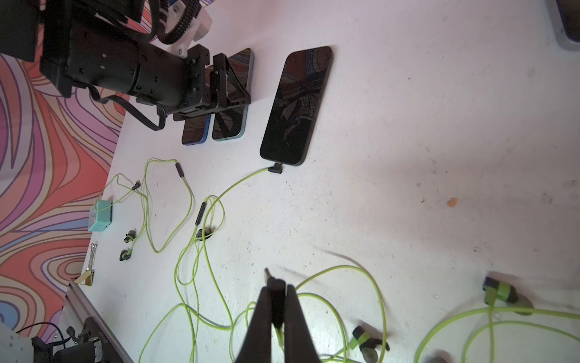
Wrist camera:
point (52, 157) depth value (centimeters) ... 56.2
point (389, 330) vs point (268, 252) closest ... point (389, 330)
point (211, 163) to point (388, 228) depth separation (centimeters) ... 16.4
farther target (point (435, 181), point (342, 79)) ... point (342, 79)
point (342, 79) / point (388, 228) distance (centimeters) ... 17.2
